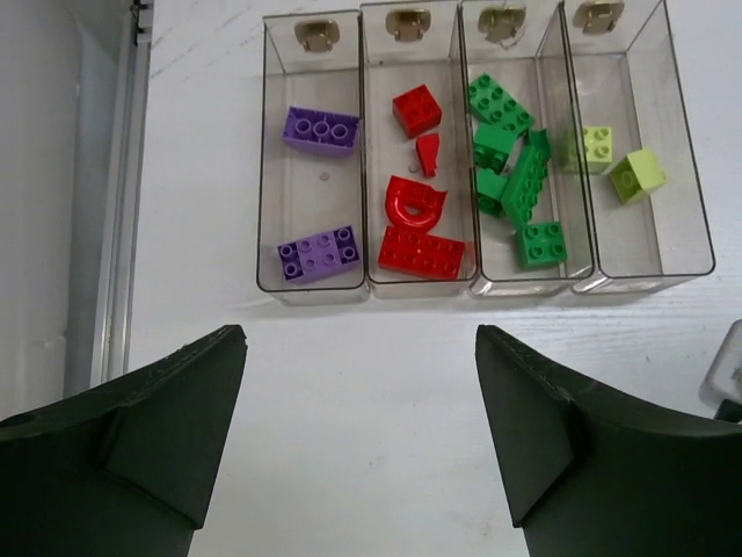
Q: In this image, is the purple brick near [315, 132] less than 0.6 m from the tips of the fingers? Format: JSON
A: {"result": true}
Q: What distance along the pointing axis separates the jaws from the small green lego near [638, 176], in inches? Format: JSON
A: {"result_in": 7.9}
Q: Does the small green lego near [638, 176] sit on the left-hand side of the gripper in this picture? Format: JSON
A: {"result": false}
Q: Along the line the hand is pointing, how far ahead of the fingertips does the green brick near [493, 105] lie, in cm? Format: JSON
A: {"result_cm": 28.4}
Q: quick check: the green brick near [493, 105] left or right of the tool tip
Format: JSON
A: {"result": "right"}
